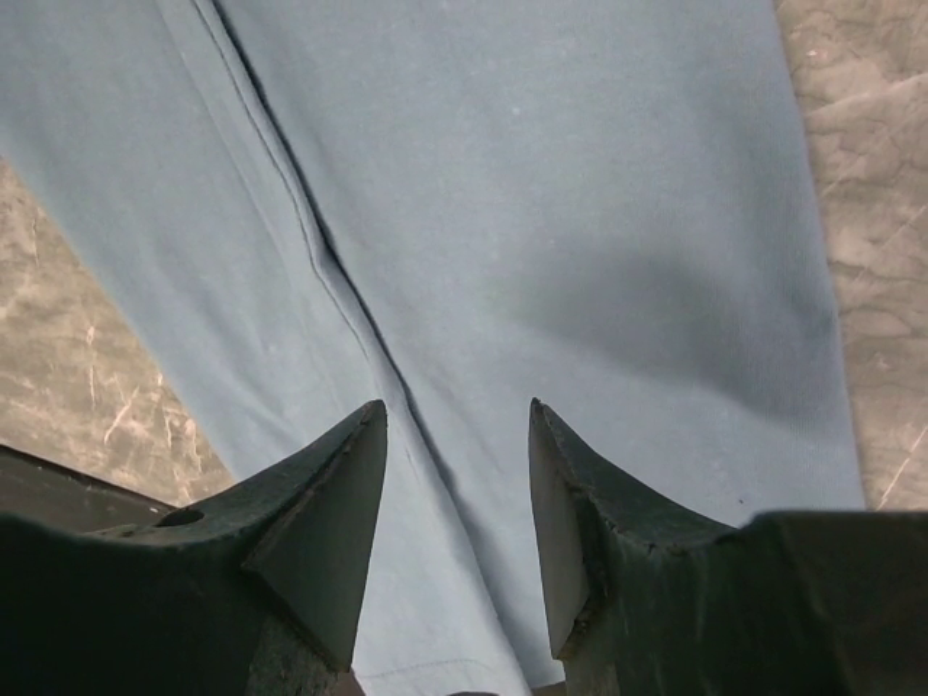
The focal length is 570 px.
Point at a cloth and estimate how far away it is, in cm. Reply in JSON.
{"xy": [453, 210], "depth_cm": 17.8}
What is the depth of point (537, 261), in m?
0.178
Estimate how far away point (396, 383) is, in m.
0.217
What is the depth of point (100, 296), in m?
0.240
